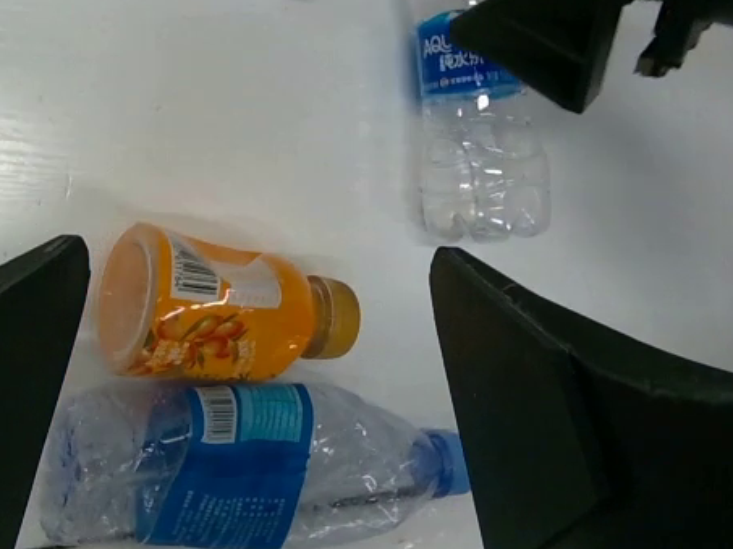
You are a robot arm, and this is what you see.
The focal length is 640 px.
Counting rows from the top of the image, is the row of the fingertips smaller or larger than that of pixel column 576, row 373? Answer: Smaller.
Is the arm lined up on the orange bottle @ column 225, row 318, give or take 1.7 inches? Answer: No.
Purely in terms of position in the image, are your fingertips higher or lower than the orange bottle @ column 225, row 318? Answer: Higher.
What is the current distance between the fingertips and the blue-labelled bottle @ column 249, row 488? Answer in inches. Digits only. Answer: 6.6
